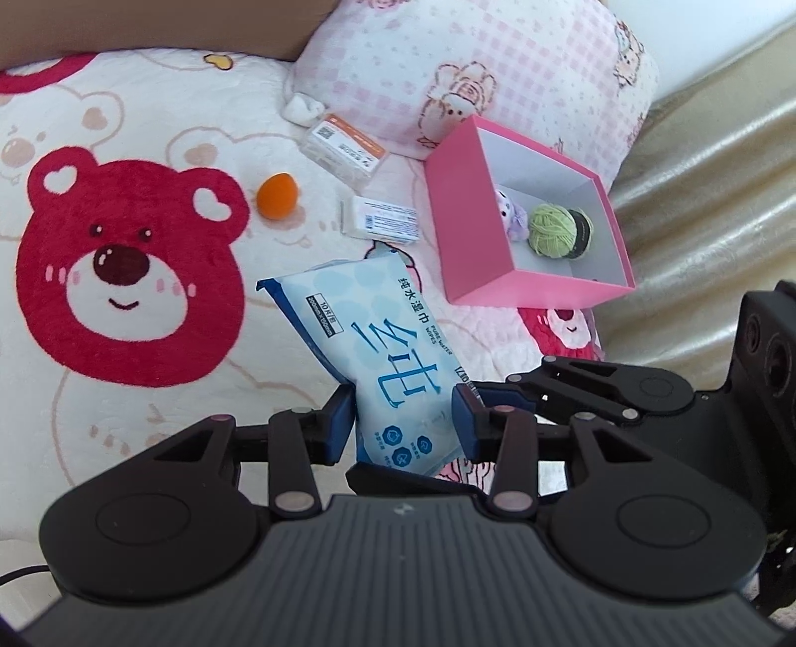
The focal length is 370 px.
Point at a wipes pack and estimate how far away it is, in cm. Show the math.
Location: (363, 317)
Endpoints: (324, 265), (442, 466)
Span in pixels = sqrt((442 - 324)^2 + (466 - 265)^2) = 233 px
True span: about 10.1 cm
Depth = focal length * true span / span in pixels = 370 * 10.1 / 233 = 16.0 cm
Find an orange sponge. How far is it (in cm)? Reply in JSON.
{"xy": [277, 196], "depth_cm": 31.8}
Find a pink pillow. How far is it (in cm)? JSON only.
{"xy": [559, 72], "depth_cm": 43.6}
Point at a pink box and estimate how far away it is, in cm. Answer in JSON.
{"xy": [485, 268], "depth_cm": 36.9}
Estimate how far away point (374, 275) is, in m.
0.173
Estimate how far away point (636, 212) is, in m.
0.789
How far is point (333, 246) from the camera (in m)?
0.370
